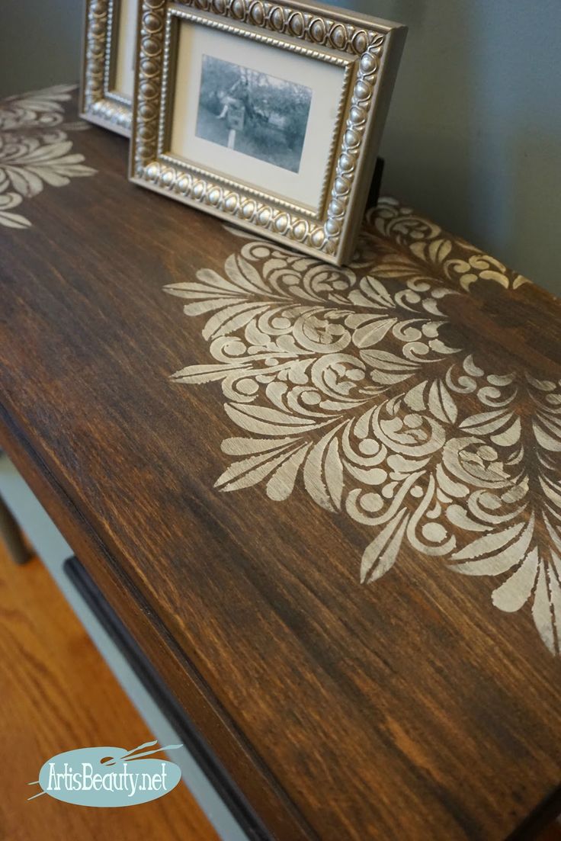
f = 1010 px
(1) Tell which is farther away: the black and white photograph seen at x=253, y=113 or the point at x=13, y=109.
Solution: the point at x=13, y=109
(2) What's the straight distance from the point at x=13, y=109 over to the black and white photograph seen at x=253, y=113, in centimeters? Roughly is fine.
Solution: 33 cm
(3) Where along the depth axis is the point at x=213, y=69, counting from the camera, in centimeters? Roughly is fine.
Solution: 96 cm
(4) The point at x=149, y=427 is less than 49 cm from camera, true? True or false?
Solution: false
